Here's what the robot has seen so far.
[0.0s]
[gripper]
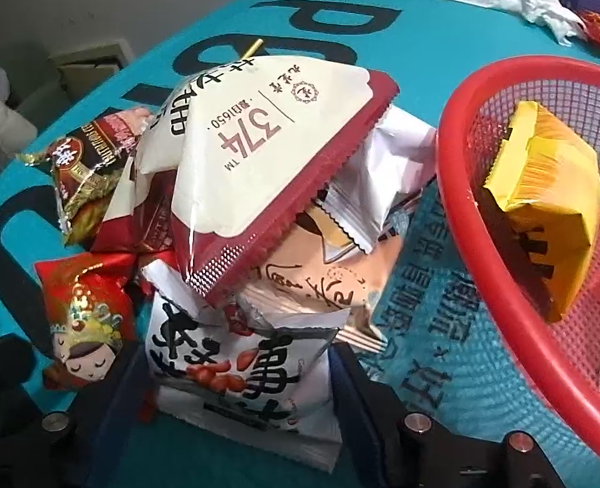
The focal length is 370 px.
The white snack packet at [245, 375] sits 9.7 cm from the camera.
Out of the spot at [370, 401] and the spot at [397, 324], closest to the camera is the spot at [370, 401].
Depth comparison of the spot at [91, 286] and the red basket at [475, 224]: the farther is the spot at [91, 286].
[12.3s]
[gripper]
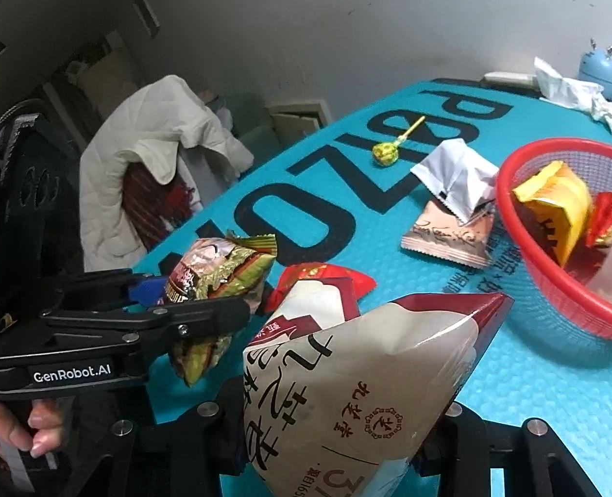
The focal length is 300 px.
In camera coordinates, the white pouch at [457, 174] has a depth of 19.6 cm.
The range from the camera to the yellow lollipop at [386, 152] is 30.1 cm.
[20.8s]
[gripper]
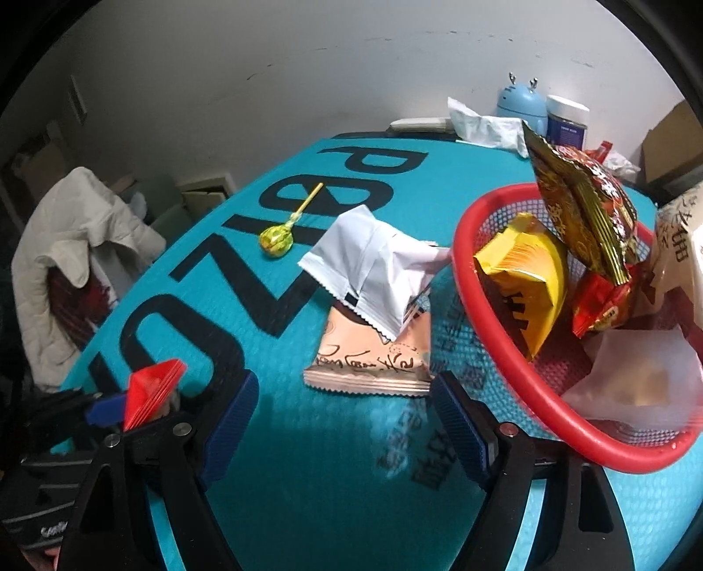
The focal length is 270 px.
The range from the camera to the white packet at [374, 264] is 13.2 cm.
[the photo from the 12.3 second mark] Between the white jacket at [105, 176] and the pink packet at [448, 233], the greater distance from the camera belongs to the white jacket.
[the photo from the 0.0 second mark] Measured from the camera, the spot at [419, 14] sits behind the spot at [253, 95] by 20.4 cm.
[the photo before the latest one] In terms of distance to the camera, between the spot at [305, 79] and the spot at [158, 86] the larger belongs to the spot at [305, 79].
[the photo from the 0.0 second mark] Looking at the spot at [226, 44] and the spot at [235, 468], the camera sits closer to the spot at [235, 468].
